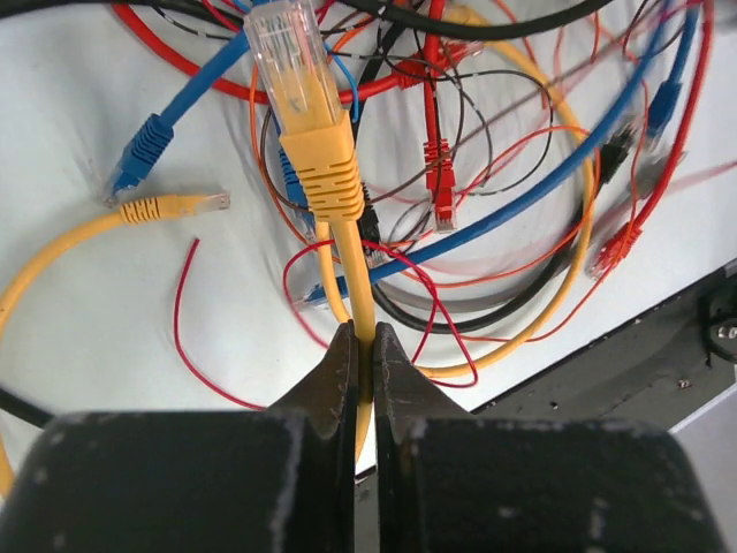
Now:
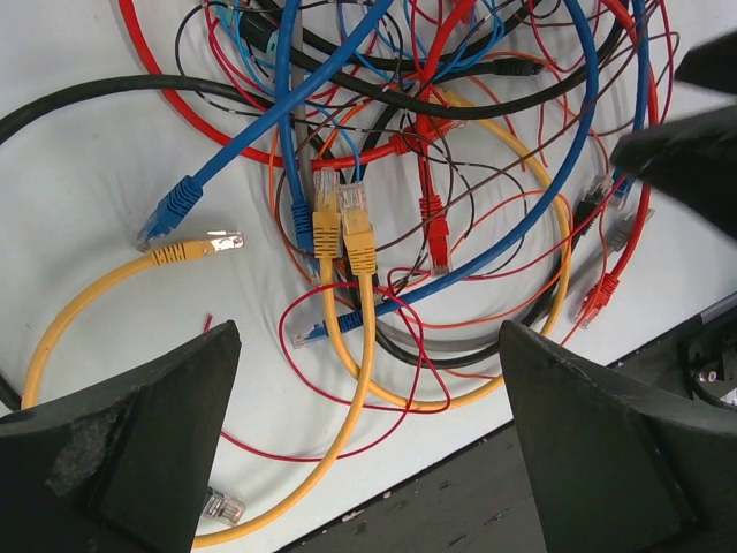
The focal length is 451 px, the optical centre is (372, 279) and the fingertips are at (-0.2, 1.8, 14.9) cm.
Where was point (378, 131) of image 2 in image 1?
[379, 58]
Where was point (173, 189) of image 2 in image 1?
[138, 131]
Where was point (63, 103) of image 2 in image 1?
out of view
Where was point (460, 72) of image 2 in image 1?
out of view
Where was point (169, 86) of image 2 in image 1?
[120, 1]
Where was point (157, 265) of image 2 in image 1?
[127, 222]
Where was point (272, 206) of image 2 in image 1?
[256, 154]
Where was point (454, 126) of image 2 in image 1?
[468, 53]
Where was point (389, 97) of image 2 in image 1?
[393, 13]
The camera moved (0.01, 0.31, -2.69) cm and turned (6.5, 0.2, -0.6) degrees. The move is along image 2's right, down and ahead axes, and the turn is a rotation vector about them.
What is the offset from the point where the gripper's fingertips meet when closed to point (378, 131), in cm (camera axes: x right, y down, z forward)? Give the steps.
Same point in image 1: (379, 58)
Lens distortion: small
Without the rotation = (379, 58) rotated by (-6.5, -0.2, 0.6) degrees = (379, 118)
Disparity in y = 118 - 131 = -13 px
Pixels from centre = 118 - 279 = -161 px
Depth = (focal length * move down - pixels from centre * move ahead) / disparity = (451 * 0.31 - (-161) * (-2.69)) / (-13) = (139.81 - 433.09) / (-13) = -293.28 / (-13) = 22.6 cm
Right of the camera = (x - centre x) * depth / focal length = (378 - 372) * 22.6 / 451 = 0.3 cm
Down from the camera = (y - centre y) * depth / focal length = (131 - 279) * 22.6 / 451 = -7.4 cm
Offset = (right, down, depth) - fingertips = (0.3, -7.4, 22.6) - (-0.2, 1.8, 14.9) = (0.5, -9.2, 7.7) cm
Between the fingers? no
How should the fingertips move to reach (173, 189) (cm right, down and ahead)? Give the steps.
Same point in image 1: (138, 131)
Lens distortion: small
Without the rotation = (138, 131) rotated by (-6.5, -0.2, 0.6) degrees = (144, 183)
Disparity in x = 144 - 173 = -29 px
Pixels from centre = 144 - 372 = -228 px
Depth = (focal length * move right - pixels from centre * move ahead) / disparity = (451 * 0.01 - (-228) * (-2.69)) / (-29) = (4.51 - 613.32) / (-29) = -608.81 / (-29) = 21.0 cm
Right of the camera = (x - centre x) * depth / focal length = (173 - 372) * 21.0 / 451 = -9.3 cm
Down from the camera = (y - centre y) * depth / focal length = (189 - 279) * 21.0 / 451 = -4.2 cm
Offset = (right, down, depth) - fingertips = (-9.3, -4.2, 21.0) - (-0.2, 1.8, 14.9) = (-9.1, -6.0, 6.1) cm
Between the fingers? no
